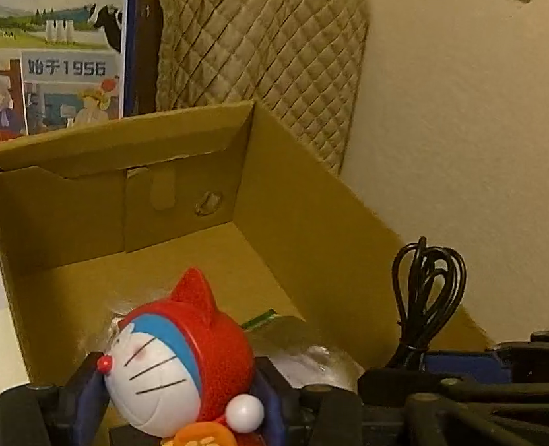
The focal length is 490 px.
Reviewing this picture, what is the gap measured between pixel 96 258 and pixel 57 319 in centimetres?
6.9

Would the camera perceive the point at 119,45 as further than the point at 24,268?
Yes

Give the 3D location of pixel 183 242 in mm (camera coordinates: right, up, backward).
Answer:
(-79, -17, -423)

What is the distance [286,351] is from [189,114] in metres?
0.179

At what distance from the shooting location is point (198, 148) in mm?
367

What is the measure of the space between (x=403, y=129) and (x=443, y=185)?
11.4 centimetres

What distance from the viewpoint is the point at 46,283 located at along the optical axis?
355 millimetres

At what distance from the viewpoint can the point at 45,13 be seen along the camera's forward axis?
0.370m

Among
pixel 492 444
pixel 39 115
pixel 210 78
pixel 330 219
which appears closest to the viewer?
pixel 492 444

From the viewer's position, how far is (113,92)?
0.435m

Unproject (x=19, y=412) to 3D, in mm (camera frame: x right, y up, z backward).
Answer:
(-49, -37, -82)

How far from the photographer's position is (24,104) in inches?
16.70

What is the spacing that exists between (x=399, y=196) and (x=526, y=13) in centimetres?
39.3

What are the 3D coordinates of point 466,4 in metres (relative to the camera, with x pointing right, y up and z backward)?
(0.294, 0.317, -0.638)

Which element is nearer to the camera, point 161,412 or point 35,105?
point 161,412

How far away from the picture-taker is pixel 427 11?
69.1 centimetres

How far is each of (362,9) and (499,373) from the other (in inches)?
27.28

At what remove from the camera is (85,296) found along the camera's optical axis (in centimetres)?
35.6

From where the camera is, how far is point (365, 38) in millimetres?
794

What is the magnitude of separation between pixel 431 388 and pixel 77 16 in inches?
15.43

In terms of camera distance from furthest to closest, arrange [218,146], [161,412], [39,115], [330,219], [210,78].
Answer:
[210,78] > [39,115] > [218,146] > [330,219] > [161,412]

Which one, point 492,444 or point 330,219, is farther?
point 330,219

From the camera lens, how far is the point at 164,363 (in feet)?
0.396
